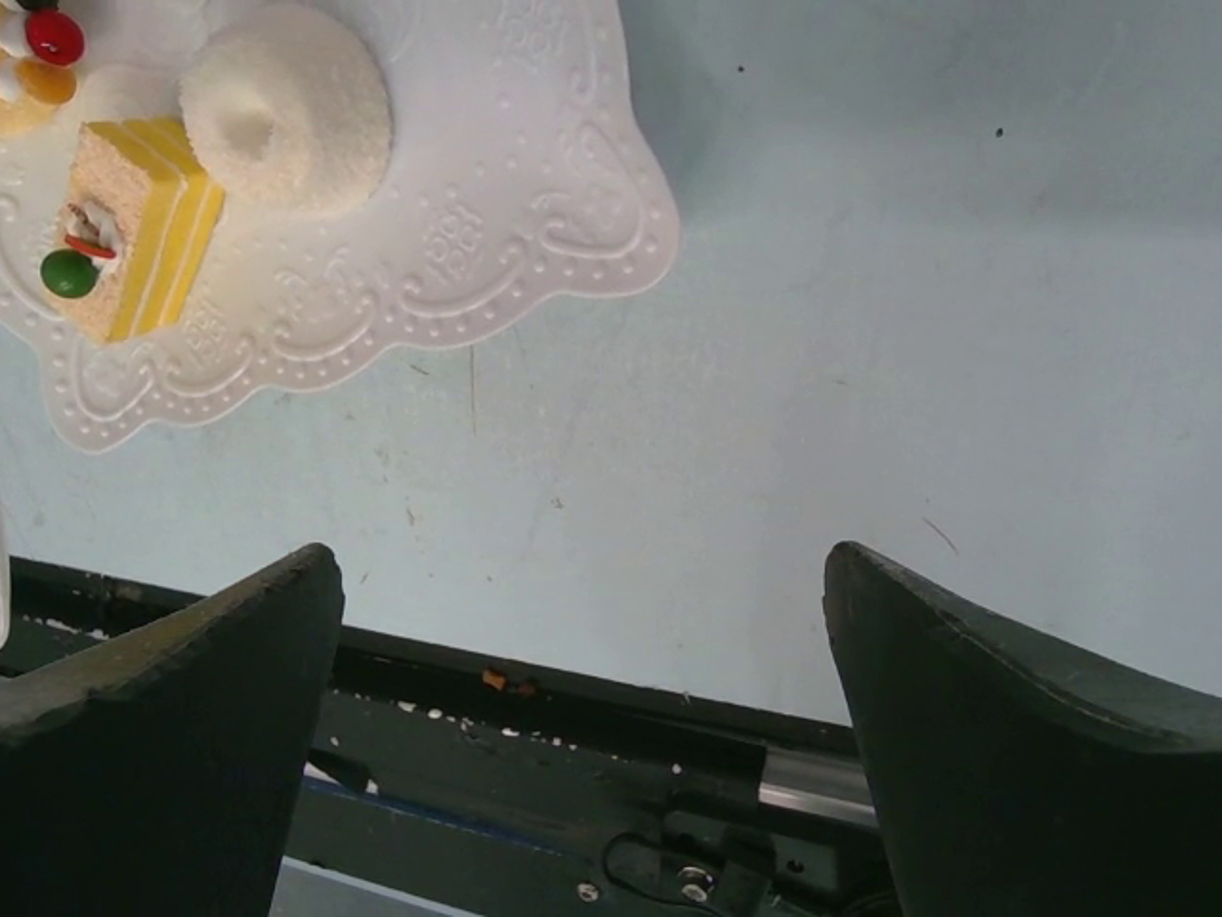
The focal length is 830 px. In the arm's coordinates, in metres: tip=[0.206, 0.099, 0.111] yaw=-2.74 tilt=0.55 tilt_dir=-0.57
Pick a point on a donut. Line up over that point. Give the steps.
Donut: at (285, 96)
Spot straight below the gripper: (704, 370)
Offset right in the picture ~ -0.106 m
Offset up in the picture ~ 0.077 m
Picture right, in the arm's axes = (cos(yaw), sin(yaw)) = (cos(-2.74), sin(-2.74)) = (-0.920, -0.391)
Picture up, in the arm's axes = (-sin(yaw), cos(yaw)) = (0.391, -0.920)
Move = offset right * picture right + offset up * picture up = -0.106 * (-0.920, -0.391) + 0.077 * (0.391, -0.920) = (0.128, -0.029) m
Target = tip + move = (0.206, 0.099) + (0.128, -0.029) = (0.334, 0.070) m
Distance to move = sqrt(0.128**2 + (-0.029)**2) = 0.131 m
Lined up before moving (within 0.02 m)? 0.131 >= 0.02, so no
